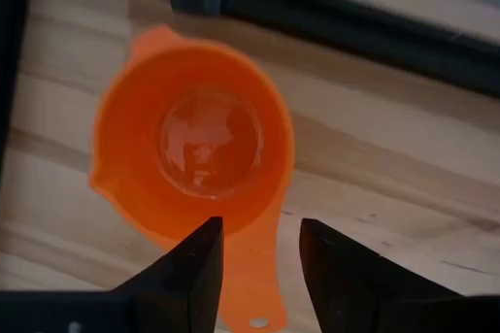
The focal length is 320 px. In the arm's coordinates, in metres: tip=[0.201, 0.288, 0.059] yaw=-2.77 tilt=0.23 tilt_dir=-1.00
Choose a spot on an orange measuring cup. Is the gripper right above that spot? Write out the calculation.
Orange measuring cup: pixel (193, 144)
Spot straight below the gripper: (262, 215)
Error right in the picture ≈ -0.037 m
Error up in the picture ≈ 0.029 m
Picture right, in the arm's axes = (cos(yaw), sin(yaw)) = (cos(-2.77), sin(-2.77)) = (-0.932, -0.363)
Picture up, in the arm's axes = (-sin(yaw), cos(yaw)) = (0.363, -0.932)
Move = error right × picture right + error up × picture up = -0.037 × (-0.932, -0.363) + 0.029 × (0.363, -0.932) = (0.045, -0.014) m
Target = tip + move = (0.201, 0.288) + (0.045, -0.014) = (0.246, 0.274) m
Distance to move = √(0.045² + (-0.014)²) = 0.047 m
Lined up (within 0.02 m)? 0.047 ≥ 0.02, so no
